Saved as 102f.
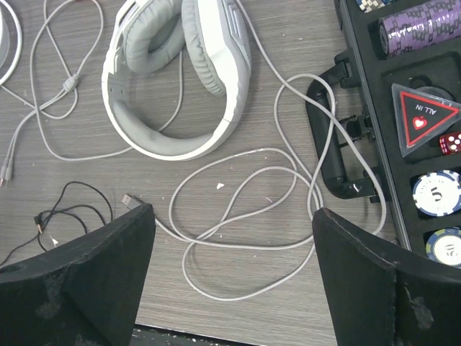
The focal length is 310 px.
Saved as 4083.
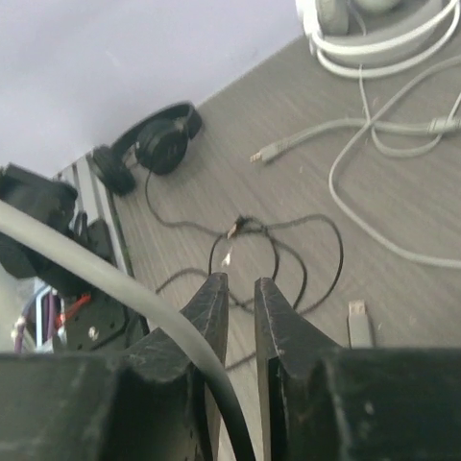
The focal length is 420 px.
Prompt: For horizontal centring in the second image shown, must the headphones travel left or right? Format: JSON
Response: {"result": "right"}

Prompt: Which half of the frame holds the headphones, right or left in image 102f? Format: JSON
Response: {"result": "left"}

